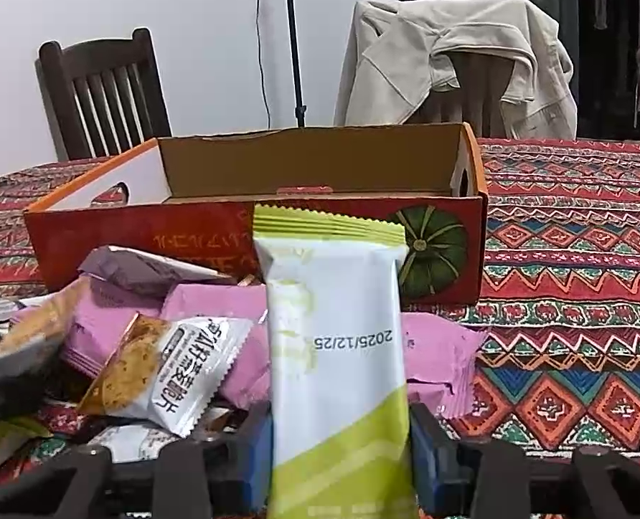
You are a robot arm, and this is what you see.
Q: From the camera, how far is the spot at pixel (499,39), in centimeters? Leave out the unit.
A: 112.3
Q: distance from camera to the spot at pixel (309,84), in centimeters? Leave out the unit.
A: 193.8
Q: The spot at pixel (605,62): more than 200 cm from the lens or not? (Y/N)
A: Y
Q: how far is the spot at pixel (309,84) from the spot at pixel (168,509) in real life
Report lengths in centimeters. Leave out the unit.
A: 199.5
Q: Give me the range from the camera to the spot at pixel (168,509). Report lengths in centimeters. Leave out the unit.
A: 6.9
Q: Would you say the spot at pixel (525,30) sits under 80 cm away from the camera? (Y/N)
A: N
